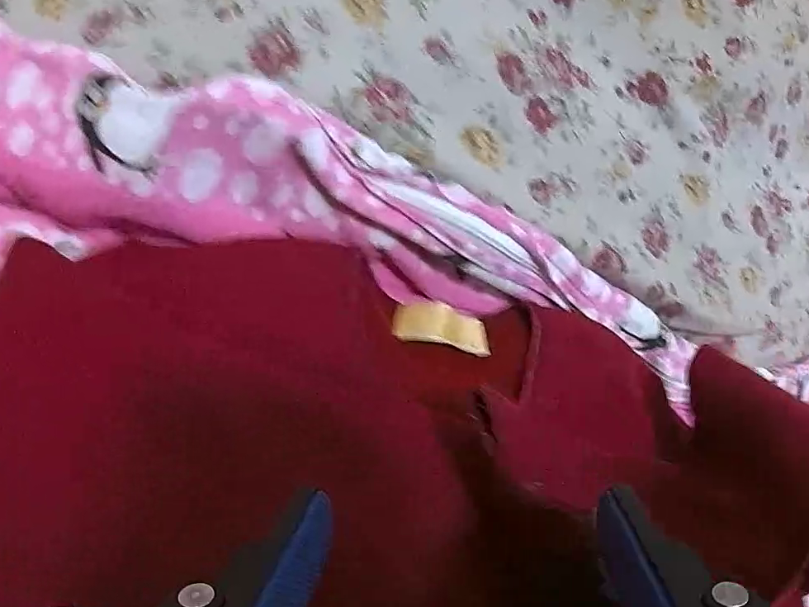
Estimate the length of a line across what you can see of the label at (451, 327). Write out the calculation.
Real size ≈ 4.9 cm
Edge pixels: (394, 316), (487, 335)
Size in pixels = √((487 − 394)² + (335 − 316)²) = 95 px
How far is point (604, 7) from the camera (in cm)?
26.5
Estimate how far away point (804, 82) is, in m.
0.325
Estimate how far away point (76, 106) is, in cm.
14.4
